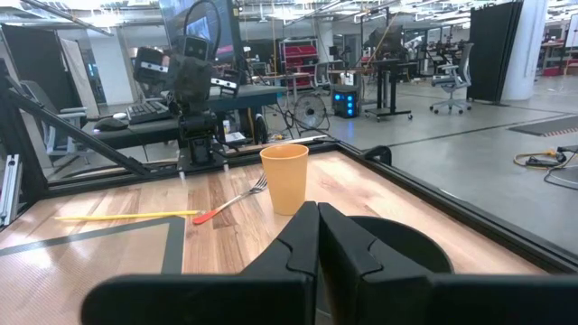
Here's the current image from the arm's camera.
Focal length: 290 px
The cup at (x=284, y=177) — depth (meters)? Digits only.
0.475
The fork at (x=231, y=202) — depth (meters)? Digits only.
0.567
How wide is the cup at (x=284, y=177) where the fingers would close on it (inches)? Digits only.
2.6
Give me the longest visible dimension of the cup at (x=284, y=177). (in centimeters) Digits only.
12.6
